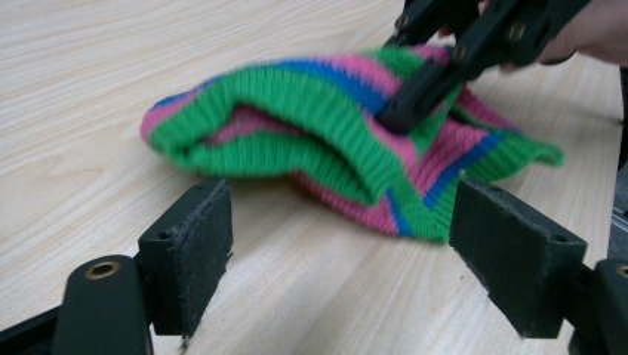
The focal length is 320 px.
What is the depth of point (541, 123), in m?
0.252
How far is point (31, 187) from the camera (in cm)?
15.2
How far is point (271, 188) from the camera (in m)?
0.173
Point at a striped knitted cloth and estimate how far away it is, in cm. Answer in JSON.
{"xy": [273, 120], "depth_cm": 14.2}
